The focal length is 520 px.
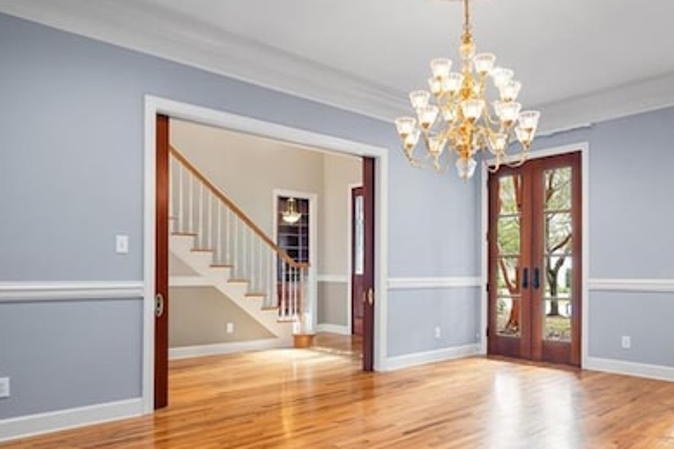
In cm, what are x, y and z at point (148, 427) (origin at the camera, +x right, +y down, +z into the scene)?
(-129, 140, 357)

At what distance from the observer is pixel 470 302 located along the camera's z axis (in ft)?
21.2

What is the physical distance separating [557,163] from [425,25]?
9.19 feet

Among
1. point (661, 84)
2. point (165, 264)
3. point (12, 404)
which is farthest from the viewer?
point (661, 84)

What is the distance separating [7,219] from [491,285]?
16.8ft

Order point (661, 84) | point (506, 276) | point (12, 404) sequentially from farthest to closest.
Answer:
1. point (506, 276)
2. point (661, 84)
3. point (12, 404)

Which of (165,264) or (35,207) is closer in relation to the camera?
(35,207)

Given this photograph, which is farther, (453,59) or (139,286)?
(453,59)

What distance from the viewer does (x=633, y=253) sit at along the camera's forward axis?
206 inches

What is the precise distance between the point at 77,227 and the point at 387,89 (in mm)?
3219

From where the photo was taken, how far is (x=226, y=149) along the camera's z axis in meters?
8.52

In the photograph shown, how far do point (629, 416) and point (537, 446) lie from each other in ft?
3.63

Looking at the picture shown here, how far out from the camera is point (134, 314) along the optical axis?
389 centimetres

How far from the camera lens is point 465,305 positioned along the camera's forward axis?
21.0 ft

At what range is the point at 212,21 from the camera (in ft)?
13.4

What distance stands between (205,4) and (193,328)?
4112mm

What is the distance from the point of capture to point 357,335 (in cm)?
871

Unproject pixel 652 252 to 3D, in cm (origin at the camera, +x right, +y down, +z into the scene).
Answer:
(318, 28, 509)

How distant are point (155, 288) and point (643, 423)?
3693 millimetres

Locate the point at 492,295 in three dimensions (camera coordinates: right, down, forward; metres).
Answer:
(1.98, 0.91, 6.49)

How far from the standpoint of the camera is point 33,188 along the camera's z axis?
3.54m

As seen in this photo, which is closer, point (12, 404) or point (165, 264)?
point (12, 404)

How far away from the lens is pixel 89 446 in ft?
10.4
